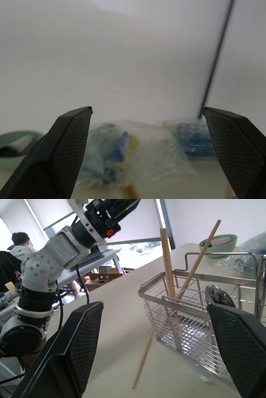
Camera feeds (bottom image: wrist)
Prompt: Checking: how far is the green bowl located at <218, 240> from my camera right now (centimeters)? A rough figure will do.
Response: Roughly 66 cm

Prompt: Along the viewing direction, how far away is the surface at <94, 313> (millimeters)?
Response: Roughly 86 mm

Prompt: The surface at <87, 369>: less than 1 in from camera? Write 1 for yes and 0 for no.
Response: 0

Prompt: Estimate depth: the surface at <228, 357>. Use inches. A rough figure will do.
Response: Roughly 3 in

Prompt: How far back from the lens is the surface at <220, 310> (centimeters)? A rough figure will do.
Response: Roughly 9 cm

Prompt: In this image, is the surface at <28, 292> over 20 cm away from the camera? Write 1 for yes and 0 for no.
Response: 1

